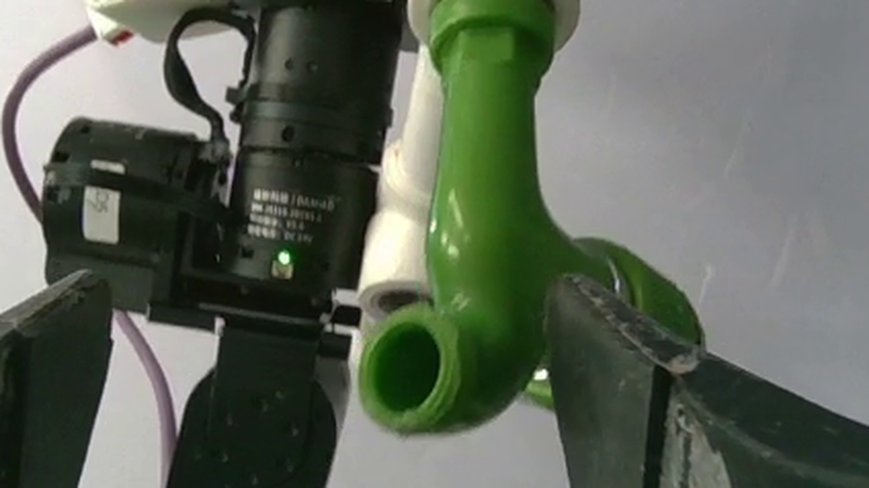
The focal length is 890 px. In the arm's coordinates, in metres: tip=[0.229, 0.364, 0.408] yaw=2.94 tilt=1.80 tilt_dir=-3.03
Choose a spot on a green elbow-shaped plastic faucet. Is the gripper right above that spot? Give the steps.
Green elbow-shaped plastic faucet: pixel (451, 355)
Where the gripper would land: (462, 326)
Error right in the picture ≈ -0.007 m
Error up in the picture ≈ -0.007 m
Picture right, in the arm's axes = (cos(yaw), sin(yaw)) = (cos(2.94), sin(2.94)) = (-0.980, 0.200)
Picture up, in the arm's axes = (-sin(yaw), cos(yaw)) = (-0.200, -0.980)
Move = error right × picture right + error up × picture up = -0.007 × (-0.980, 0.200) + (-0.007) × (-0.200, -0.980) = (0.008, 0.005) m
Target = tip + move = (0.229, 0.364) + (0.008, 0.005) = (0.237, 0.369) m
Length of the move = √(0.008² + 0.005²) = 0.009 m
Lined up (within 0.02 m)? 0.009 < 0.02, so yes
